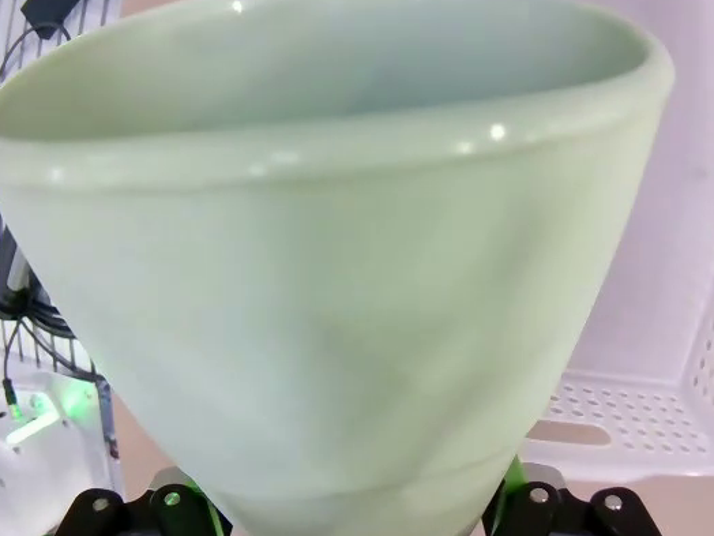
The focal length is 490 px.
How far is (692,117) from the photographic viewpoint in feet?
0.735

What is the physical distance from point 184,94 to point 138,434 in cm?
28.9

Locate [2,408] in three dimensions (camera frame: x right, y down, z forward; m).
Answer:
(-0.419, 0.162, 0.462)

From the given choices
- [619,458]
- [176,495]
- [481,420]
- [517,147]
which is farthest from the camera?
[619,458]

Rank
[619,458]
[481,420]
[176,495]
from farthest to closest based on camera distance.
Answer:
[619,458] > [176,495] > [481,420]

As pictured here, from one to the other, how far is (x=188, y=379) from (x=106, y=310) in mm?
13

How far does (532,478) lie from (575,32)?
9.3cm

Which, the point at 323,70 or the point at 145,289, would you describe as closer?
the point at 145,289

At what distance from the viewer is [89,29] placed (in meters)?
0.405

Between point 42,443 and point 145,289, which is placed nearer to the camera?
point 145,289

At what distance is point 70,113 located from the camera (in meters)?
0.080

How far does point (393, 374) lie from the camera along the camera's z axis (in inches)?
2.14

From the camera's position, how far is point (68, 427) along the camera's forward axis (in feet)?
1.571

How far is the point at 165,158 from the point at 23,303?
1.739 ft

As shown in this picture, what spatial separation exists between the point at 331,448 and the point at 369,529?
31 mm

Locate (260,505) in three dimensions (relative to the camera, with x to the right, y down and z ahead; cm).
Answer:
(-1.7, 4.1, 7.7)

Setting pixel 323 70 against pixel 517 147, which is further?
pixel 323 70

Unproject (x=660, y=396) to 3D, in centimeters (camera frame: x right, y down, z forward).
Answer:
(18.1, 7.5, 25.1)

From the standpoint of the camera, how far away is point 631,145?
47mm

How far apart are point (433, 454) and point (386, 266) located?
3.6 cm

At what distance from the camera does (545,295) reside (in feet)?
0.177

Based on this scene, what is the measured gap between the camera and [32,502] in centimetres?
38.6

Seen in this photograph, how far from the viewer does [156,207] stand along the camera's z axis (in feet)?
0.138
